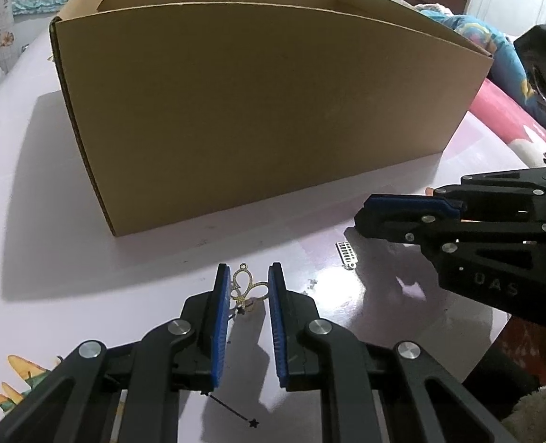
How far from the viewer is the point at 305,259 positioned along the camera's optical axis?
0.503 ft

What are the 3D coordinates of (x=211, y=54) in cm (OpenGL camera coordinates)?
(-2.0, 5.6, -8.5)

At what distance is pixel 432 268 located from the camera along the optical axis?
6.46 inches

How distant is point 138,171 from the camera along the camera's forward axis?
11.2 centimetres

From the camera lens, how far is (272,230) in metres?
0.161

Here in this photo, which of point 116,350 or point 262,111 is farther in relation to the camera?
point 262,111

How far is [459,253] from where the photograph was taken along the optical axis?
0.098m

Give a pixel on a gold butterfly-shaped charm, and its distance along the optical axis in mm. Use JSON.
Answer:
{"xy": [246, 286], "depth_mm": 137}

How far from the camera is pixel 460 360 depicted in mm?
128

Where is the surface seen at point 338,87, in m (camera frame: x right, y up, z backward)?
(0.031, 0.061, -0.122)

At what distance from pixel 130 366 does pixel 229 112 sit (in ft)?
0.316

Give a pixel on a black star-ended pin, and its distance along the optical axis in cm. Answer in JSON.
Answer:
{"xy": [230, 408], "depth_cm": 10.1}

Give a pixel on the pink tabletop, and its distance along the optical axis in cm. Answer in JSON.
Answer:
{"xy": [34, 259], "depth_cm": 11.6}

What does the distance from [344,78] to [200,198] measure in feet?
0.303

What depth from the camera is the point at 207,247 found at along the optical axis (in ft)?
0.481

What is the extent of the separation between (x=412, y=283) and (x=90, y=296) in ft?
0.565

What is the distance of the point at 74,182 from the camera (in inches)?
6.02

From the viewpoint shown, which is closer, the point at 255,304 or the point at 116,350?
the point at 116,350

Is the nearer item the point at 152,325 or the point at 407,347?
the point at 407,347

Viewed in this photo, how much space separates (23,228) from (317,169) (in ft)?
0.601
